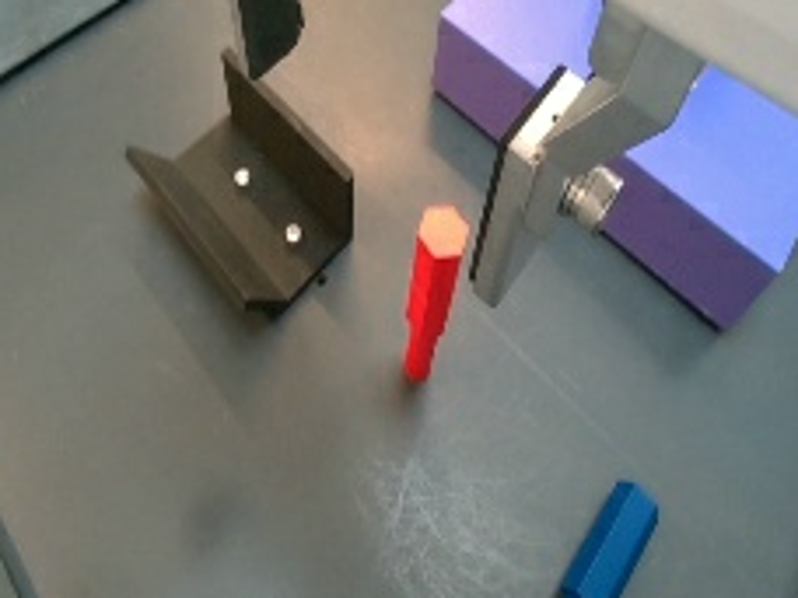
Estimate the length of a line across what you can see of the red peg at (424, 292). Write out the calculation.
Actual size ≈ 2.0 cm
Edges: (409, 289), (450, 297)
Size in pixels = √((450 − 409)² + (297 − 289)²) = 42 px
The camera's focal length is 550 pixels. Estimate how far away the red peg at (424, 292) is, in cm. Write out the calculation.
Distance from the camera = focal length × actual size / size in pixels = 550 × 2.0 / 42 = 26.2 cm
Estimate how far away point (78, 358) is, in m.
0.321
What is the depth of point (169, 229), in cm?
36.3
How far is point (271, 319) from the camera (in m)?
0.333
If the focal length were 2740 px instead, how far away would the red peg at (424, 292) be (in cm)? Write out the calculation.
Distance from the camera = focal length × actual size / size in pixels = 2740 × 2.0 / 42 = 130.5 cm
